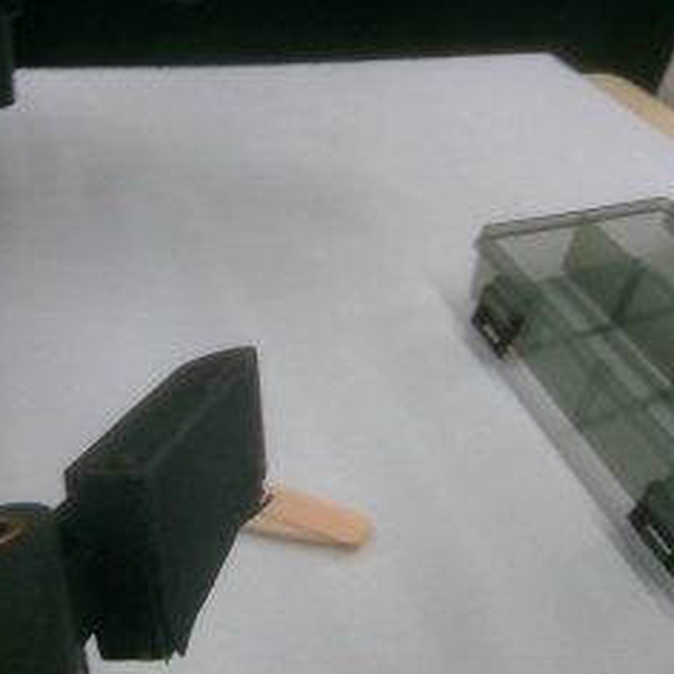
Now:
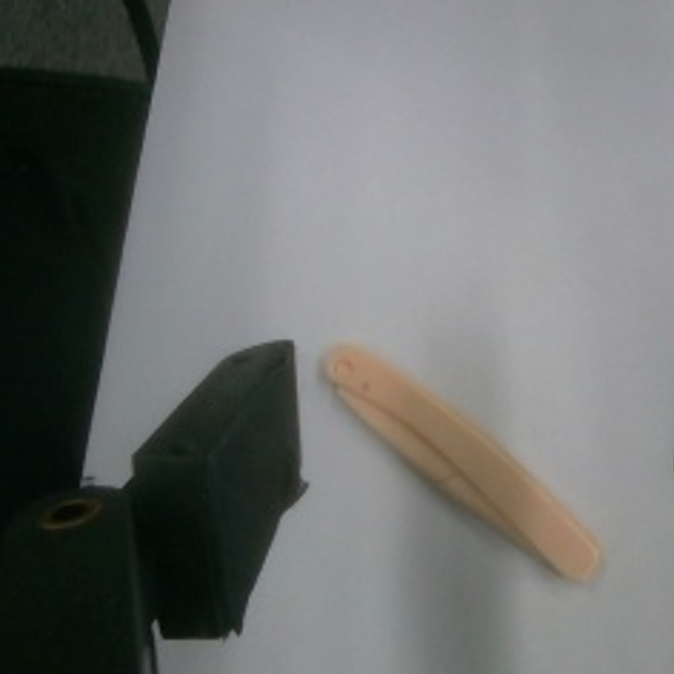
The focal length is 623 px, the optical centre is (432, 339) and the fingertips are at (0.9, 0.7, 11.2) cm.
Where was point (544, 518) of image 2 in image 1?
[315, 511]
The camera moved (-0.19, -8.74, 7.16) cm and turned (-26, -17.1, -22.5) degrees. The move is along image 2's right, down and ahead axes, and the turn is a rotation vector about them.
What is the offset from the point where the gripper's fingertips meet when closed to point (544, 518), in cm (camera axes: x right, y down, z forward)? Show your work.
Same point in image 1: (315, 511)
Lens distortion: small
Without the rotation = (315, 511) rotated by (26, 17.1, 22.5) degrees = (501, 207)
Shift in y = 207 - 518 = -311 px
Pixels from centre = 207 - 339 = -132 px
Depth = (focal length * move down - pixels from centre * move ahead) / shift = (623 * (-8.74) - (-132) * 7.16) / (-311) = (-5445.02 - (-945.12)) / (-311) = -4499.9 / (-311) = 14.5 cm
Right of the camera = (x - centre x) * depth / focal length = (544 - 432) * 14.5 / 623 = 2.6 cm
Down from the camera = (y - centre y) * depth / focal length = (518 - 339) * 14.5 / 623 = 4.2 cm
From the fingertips = (right, down, depth) - fingertips = (2.6, 4.2, 14.5) - (0.9, 0.7, 11.2) = (1.7, 3.5, 3.3) cm
Between the fingers? no
